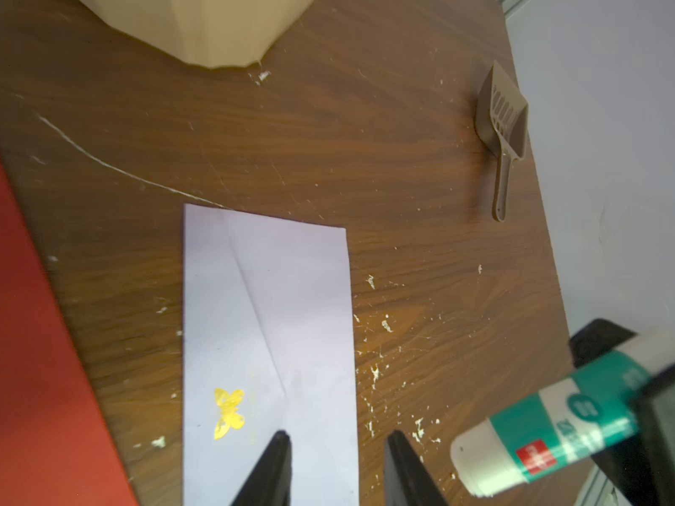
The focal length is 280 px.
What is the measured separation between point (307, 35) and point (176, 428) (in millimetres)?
261

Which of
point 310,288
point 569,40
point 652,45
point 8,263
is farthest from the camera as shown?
point 569,40

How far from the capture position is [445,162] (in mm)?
310

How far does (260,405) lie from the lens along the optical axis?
0.16m

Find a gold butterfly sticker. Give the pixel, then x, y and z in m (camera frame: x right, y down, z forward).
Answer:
(228, 413), at (-0.060, 0.083, 0.152)

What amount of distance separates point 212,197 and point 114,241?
5.2 centimetres

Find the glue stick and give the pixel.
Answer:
(552, 420)

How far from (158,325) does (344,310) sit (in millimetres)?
116

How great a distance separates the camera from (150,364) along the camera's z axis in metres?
0.14

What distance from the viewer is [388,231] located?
246 mm

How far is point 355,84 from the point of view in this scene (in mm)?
251

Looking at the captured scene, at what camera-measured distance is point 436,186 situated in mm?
295

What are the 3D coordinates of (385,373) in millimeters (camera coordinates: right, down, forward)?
(38, 89, 218)

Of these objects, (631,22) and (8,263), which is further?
(631,22)

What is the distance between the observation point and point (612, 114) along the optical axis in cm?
42.0

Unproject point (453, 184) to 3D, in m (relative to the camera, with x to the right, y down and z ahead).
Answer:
(0.126, -0.068, 0.314)

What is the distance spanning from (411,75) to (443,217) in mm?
139

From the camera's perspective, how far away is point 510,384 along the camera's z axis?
0.32 meters

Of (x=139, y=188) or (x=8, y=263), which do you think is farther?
(x=139, y=188)
